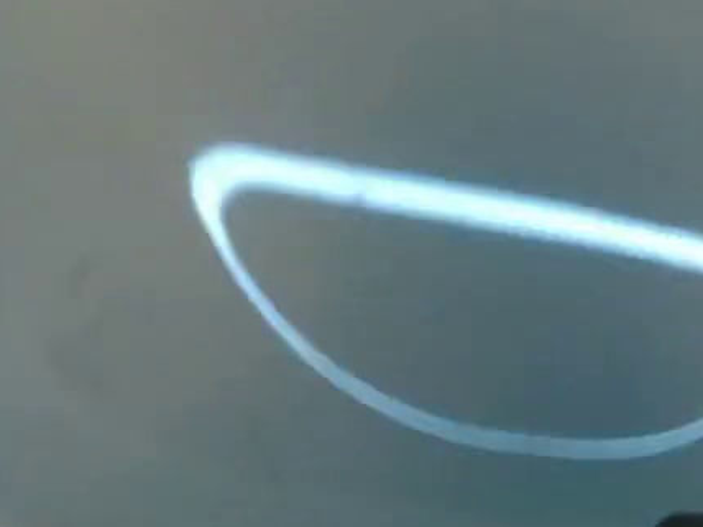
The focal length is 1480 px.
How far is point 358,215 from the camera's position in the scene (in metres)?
0.209

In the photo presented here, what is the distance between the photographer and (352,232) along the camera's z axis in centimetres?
20.8

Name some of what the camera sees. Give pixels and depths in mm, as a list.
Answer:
- top plate (391, 51): 213 mm

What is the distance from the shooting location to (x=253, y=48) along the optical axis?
0.648ft

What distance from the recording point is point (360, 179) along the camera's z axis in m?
0.209

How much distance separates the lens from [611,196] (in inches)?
9.46

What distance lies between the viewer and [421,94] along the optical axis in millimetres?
217

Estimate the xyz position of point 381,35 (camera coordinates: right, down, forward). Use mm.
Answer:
(4, -33, 212)

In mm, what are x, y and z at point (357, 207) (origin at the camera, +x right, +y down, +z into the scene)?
(1, -8, 209)

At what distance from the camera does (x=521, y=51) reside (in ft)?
0.754

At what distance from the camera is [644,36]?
24.6 centimetres
